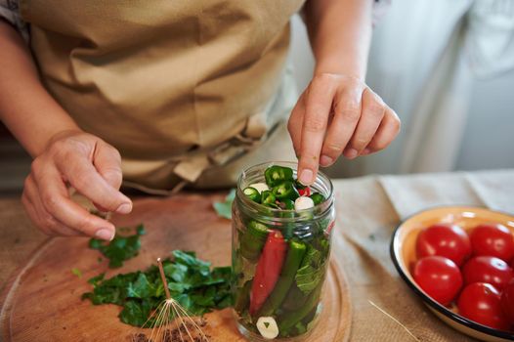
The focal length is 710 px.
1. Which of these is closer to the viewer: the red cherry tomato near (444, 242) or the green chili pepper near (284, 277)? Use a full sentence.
Between the green chili pepper near (284, 277) and the red cherry tomato near (444, 242), the nearer to the camera turns out to be the green chili pepper.
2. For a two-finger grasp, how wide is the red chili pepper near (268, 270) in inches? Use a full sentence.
From the image, the width of the red chili pepper near (268, 270) is estimated at 0.8 inches.
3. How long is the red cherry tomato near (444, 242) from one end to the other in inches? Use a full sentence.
A ruler laid along the red cherry tomato near (444, 242) would read about 2.3 inches.
